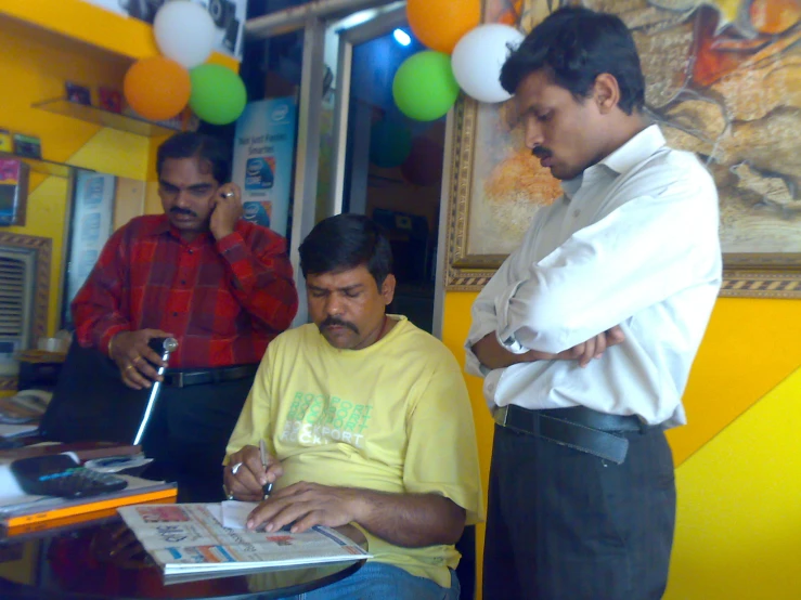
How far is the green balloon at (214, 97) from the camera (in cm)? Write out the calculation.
Endpoints: (217, 64), (217, 125)
True span ≈ 25.1 cm
Apparent span = 125 − 64 = 61 px
Focal length ≈ 690 px
Depth = focal length × true span / apparent span = 690 × 25.1 / 61 = 283.9 cm
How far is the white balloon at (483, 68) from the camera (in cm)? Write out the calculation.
Endpoints: (487, 23), (487, 103)
True span ≈ 23.4 cm
Apparent span = 103 − 23 = 80 px
Depth = focal length × true span / apparent span = 690 × 23.4 / 80 = 201.8 cm
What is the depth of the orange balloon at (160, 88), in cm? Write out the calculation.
Endpoints: (123, 88), (190, 88)
True span ≈ 25.7 cm
Apparent span = 190 − 123 = 67 px
Depth = focal length × true span / apparent span = 690 × 25.7 / 67 = 264.7 cm
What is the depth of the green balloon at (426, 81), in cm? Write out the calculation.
Endpoints: (425, 50), (425, 122)
True span ≈ 23.1 cm
Apparent span = 122 − 50 = 72 px
Depth = focal length × true span / apparent span = 690 × 23.1 / 72 = 221.4 cm
